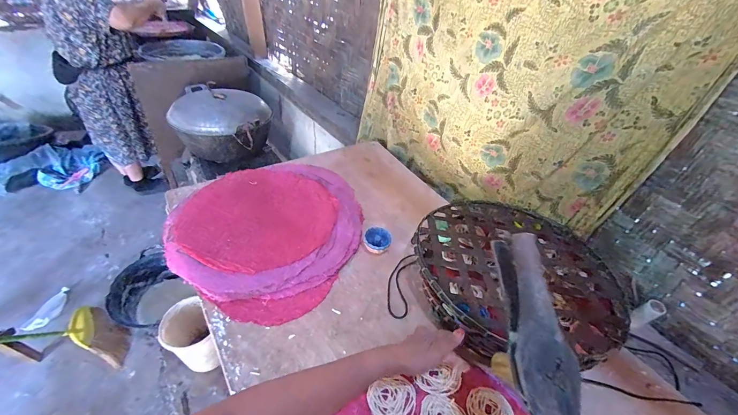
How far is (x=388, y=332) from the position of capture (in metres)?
0.58

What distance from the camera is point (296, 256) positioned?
26.30 inches

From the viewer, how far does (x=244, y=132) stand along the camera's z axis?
1378 mm

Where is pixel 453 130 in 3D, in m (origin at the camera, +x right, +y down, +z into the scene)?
(0.233, -0.211, 0.857)

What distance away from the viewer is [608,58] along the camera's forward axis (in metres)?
0.54

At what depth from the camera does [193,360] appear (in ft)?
4.13

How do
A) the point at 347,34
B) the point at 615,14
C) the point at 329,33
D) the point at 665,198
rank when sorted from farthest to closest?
1. the point at 329,33
2. the point at 347,34
3. the point at 665,198
4. the point at 615,14

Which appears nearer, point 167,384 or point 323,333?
point 323,333

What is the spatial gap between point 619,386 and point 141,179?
2.79 metres

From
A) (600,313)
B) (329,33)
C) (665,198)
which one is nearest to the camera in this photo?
(600,313)

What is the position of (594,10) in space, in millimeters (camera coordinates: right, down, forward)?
(386, -338, 535)

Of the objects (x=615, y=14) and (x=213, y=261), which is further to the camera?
(x=213, y=261)

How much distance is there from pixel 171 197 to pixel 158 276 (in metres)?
1.13

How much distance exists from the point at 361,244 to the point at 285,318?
230mm

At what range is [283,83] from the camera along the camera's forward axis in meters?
1.70

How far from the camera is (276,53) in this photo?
193.3 cm

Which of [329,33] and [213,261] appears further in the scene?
[329,33]

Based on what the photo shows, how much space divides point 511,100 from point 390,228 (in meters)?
0.41

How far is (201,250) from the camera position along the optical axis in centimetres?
66.4

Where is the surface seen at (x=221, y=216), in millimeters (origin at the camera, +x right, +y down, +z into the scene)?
(-354, 21, 748)

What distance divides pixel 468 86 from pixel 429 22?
0.21 metres

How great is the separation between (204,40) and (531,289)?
259.6cm

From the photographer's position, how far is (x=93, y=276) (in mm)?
1750
